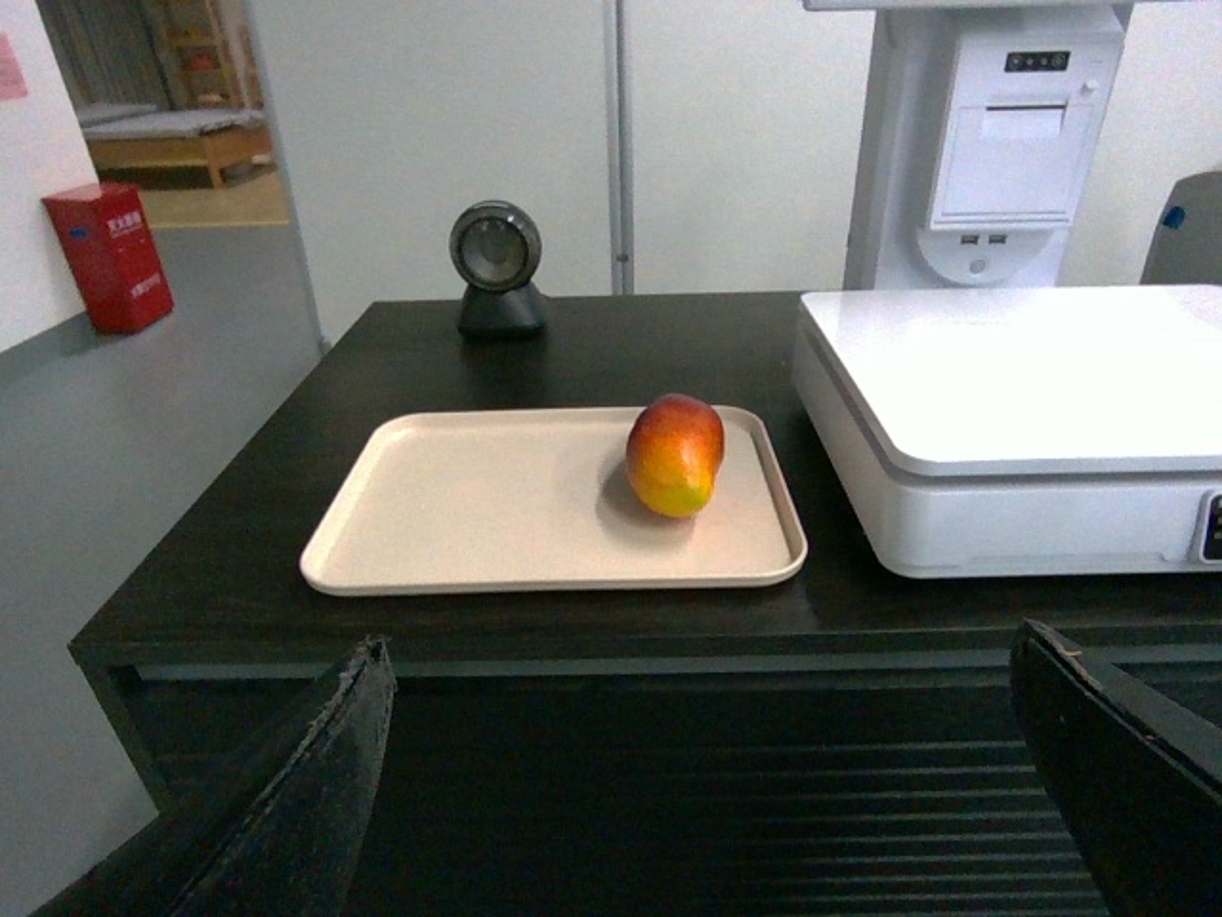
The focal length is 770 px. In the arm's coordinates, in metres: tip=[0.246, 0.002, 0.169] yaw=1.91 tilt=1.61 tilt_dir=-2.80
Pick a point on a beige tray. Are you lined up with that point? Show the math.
Beige tray: pixel (493, 501)
Spot straight below the gripper: below the image
Offset right in the image: about -0.099 m
Offset up in the image: about 0.377 m
Image right, in the arm's axes = (cos(yaw), sin(yaw)) = (cos(1.91), sin(1.91)) = (-0.333, 0.943)
Image up, in the arm's axes = (-sin(yaw), cos(yaw)) = (-0.943, -0.333)
Move = offset right * image right + offset up * image up = -0.099 * (-0.333, 0.943) + 0.377 * (-0.943, -0.333) = (-0.323, -0.219) m
New position = tip + move = (0.246, 0.002) + (-0.323, -0.219) = (-0.077, -0.217) m
Length of the move = sqrt((-0.323)^2 + (-0.219)^2) = 0.390 m
Lined up (within 0.02 m)? 0.390 >= 0.02, so no
